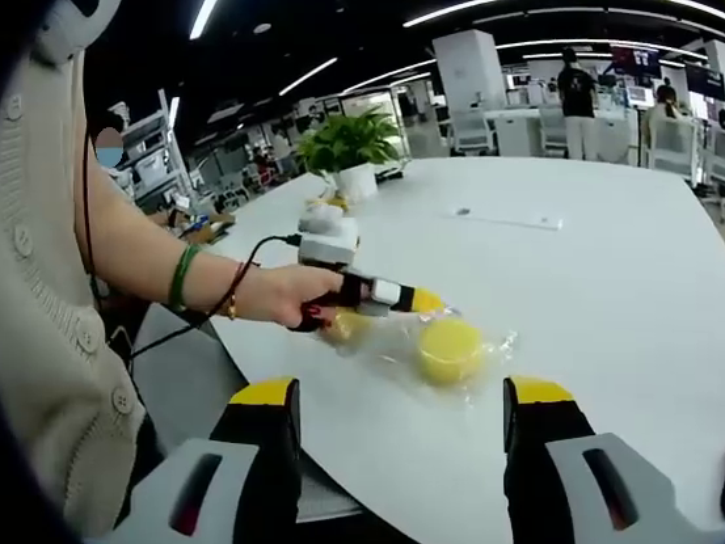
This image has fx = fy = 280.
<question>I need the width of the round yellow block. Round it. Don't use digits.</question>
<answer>Seven centimetres</answer>
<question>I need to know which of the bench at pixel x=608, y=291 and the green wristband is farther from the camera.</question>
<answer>The bench</answer>
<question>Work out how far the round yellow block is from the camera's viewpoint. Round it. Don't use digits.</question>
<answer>Twenty-nine centimetres</answer>
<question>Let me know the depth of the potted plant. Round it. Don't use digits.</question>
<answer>Eighty-five centimetres</answer>
